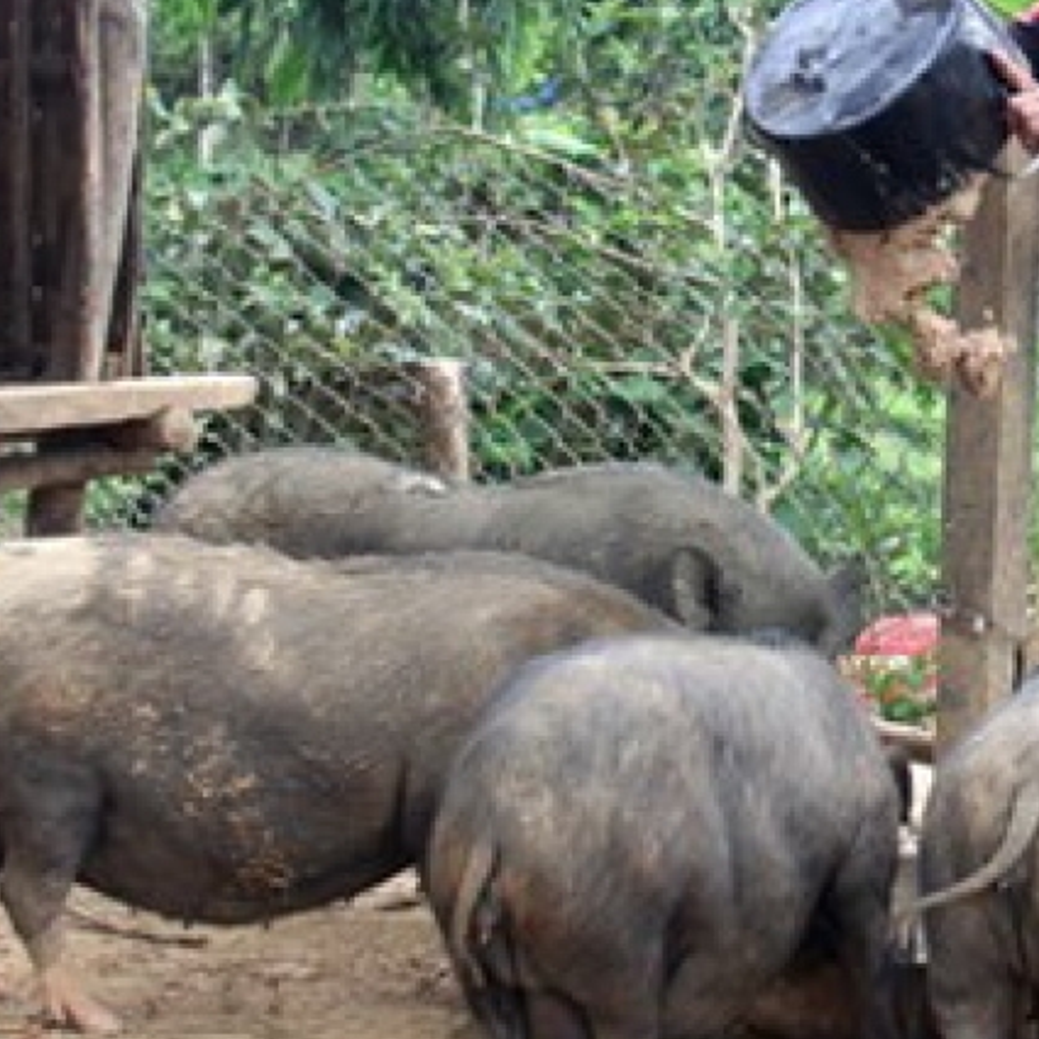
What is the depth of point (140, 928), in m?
5.328
